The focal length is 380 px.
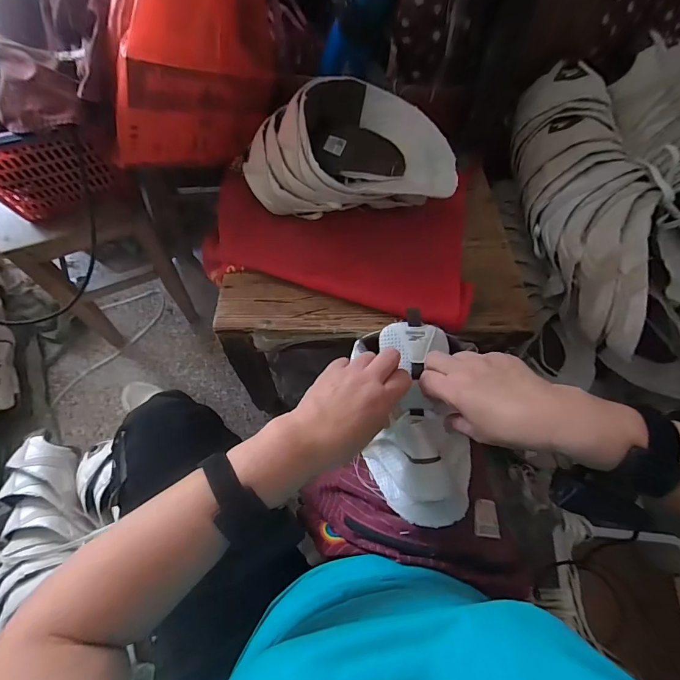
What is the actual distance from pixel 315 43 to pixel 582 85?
1.343 feet

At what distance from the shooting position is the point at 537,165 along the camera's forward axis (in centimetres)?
56.5

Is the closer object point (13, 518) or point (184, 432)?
point (184, 432)

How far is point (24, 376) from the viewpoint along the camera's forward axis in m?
0.877

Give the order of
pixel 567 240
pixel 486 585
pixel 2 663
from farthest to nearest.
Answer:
pixel 567 240 → pixel 486 585 → pixel 2 663

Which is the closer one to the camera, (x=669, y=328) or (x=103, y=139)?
(x=103, y=139)

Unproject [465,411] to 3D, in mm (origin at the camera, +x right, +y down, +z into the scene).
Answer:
(113, 65, 343)

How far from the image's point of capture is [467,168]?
62.1 centimetres

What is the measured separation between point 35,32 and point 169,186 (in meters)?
0.353

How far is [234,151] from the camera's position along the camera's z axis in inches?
22.46

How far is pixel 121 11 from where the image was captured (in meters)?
0.386

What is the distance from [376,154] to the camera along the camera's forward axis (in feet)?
1.699

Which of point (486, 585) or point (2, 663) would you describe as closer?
point (2, 663)

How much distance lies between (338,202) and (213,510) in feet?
1.272

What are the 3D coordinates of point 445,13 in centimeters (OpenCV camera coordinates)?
(13.2, -41.0, 47.6)

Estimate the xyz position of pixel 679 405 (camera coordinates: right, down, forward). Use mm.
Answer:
(566, 109, 643)

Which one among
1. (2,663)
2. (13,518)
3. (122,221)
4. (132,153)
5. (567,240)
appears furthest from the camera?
(13,518)

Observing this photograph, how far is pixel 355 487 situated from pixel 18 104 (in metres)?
0.595

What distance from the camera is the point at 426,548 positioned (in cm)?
40.9

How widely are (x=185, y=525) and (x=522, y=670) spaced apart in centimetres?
23.2

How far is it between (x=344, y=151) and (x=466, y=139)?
241 millimetres

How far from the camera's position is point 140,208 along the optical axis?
628 mm

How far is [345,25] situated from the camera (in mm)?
504
